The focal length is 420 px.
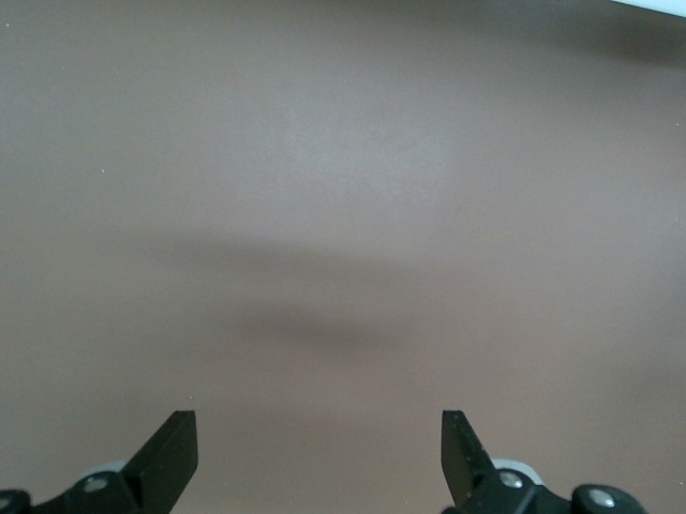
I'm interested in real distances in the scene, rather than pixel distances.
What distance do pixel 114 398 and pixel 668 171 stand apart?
73.1 cm

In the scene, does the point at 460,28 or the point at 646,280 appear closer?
the point at 460,28

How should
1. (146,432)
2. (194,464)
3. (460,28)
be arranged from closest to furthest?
(194,464) < (460,28) < (146,432)

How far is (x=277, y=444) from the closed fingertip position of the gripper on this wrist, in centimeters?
40.9

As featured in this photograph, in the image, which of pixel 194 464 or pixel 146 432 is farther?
pixel 146 432

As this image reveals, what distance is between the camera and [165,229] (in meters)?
0.479

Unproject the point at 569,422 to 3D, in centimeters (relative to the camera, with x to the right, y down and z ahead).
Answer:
(29.6, 21.3, 54.5)

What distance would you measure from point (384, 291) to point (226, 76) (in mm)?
303

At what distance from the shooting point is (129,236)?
0.478 metres

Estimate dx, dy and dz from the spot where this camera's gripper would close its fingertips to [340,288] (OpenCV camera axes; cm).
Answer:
(0.3, -3.0, 33.6)

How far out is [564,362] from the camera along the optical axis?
1.743 feet

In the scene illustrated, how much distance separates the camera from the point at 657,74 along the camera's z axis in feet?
1.576

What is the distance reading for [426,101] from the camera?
47.1 centimetres

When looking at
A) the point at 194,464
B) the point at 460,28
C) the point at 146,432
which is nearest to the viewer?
the point at 194,464

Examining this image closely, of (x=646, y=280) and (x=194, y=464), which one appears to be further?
(x=646, y=280)

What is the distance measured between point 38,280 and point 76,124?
0.607 feet

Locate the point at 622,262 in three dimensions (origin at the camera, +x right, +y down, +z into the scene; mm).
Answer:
(345, 2, 515)

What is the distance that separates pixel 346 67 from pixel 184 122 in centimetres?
19.1

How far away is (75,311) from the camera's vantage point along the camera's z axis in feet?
1.600

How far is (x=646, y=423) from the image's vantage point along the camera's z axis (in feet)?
1.812

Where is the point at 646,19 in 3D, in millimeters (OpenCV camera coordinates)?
(341, -275, 470)

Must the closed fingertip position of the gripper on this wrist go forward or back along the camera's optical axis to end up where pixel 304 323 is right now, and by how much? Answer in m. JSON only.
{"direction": "forward", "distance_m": 0.341}

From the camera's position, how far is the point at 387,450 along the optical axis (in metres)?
0.536

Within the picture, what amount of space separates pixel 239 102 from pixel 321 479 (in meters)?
0.475

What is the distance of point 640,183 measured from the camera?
50.0 centimetres

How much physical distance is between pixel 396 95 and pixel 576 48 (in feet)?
0.702

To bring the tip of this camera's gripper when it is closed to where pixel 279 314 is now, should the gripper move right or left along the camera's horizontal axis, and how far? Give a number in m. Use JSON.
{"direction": "left", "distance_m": 0.071}
